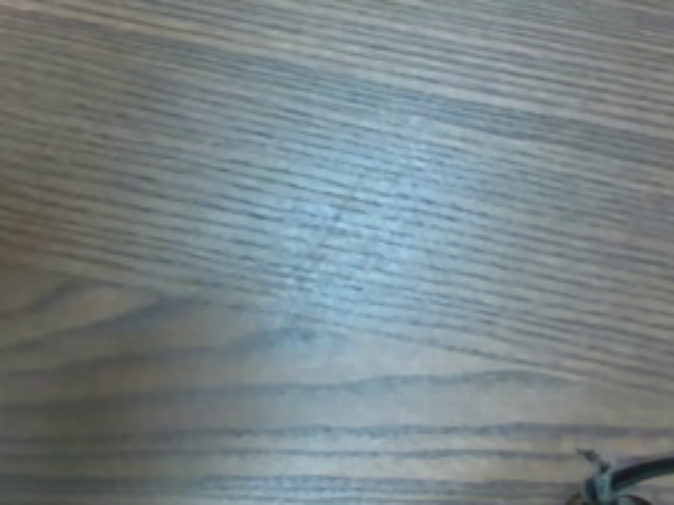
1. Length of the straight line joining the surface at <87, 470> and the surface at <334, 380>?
9.3 cm.
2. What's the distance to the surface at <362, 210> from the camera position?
29.9 cm.
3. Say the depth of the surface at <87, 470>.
28.0 cm.
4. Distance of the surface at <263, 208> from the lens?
29.2 cm.
